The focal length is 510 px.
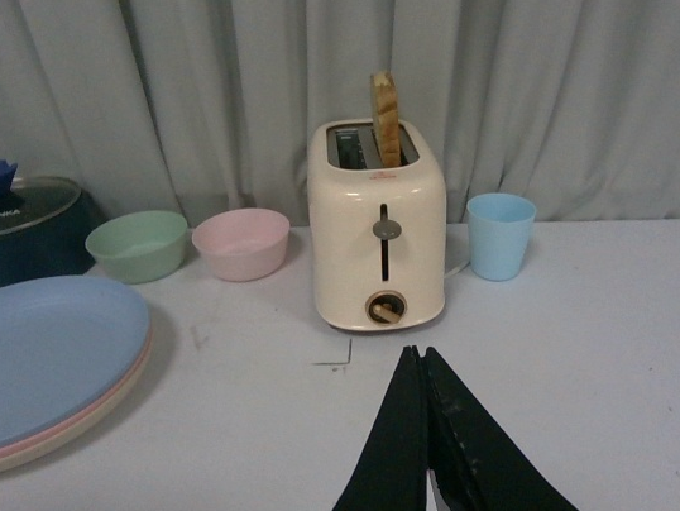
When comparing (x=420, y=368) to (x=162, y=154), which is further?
(x=162, y=154)

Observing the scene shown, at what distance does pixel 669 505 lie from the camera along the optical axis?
0.342m

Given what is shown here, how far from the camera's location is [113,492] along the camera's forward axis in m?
0.374

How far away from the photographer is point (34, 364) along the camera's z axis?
48.1 cm

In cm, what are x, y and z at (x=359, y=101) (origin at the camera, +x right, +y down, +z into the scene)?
(2.4, -18.2, 59.2)

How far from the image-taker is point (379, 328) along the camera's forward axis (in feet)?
1.583

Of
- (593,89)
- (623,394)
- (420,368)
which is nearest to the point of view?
(420,368)

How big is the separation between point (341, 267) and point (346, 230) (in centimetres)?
3.7

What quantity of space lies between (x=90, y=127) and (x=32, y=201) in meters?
0.111

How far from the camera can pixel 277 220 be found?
25.49 inches

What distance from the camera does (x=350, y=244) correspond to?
44.5 cm

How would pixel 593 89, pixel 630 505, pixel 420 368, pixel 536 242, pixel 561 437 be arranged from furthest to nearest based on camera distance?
pixel 536 242
pixel 593 89
pixel 561 437
pixel 630 505
pixel 420 368

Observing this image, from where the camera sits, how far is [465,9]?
0.537 metres

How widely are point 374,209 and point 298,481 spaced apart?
22.1 cm

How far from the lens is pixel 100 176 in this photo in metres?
0.658

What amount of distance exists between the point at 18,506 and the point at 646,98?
725mm

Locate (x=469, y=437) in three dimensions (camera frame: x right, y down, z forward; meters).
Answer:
(0.019, 0.026, 0.073)

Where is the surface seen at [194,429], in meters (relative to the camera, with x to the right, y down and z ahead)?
(-0.119, 0.142, 0.418)

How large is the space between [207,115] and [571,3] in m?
0.422

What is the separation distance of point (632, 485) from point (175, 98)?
59.7 cm

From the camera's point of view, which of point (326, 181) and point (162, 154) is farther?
point (162, 154)

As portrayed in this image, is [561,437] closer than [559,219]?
Yes

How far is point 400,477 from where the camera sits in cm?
6.6
